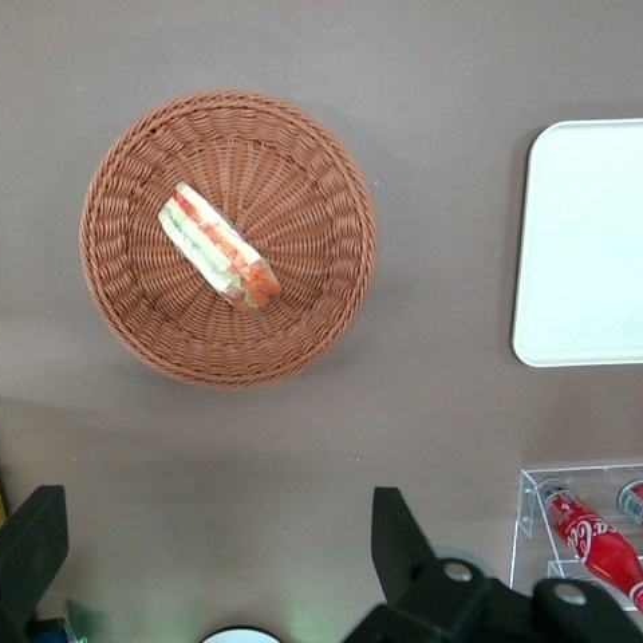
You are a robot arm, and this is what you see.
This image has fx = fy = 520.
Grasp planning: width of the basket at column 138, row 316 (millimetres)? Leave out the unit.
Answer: 289
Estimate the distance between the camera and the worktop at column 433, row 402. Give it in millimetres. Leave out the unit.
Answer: 615
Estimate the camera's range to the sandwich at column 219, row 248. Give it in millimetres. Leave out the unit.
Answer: 463
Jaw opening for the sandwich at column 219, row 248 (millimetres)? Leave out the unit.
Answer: 48
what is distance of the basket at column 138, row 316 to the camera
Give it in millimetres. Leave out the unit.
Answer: 554
